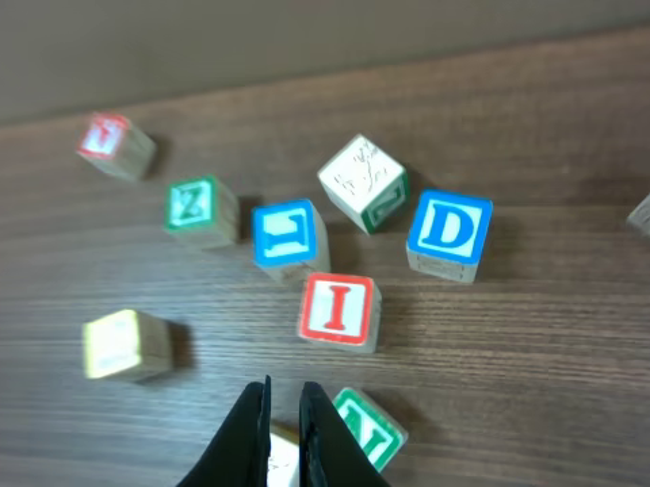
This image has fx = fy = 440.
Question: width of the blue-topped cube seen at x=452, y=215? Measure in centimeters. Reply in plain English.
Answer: The blue-topped cube seen at x=452, y=215: about 3.0 cm.

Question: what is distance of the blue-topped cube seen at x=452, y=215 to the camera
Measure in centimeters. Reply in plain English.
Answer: I'd estimate 18.9 cm.

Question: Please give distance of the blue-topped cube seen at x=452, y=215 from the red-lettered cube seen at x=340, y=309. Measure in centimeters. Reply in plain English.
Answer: Estimated: 6.3 cm.

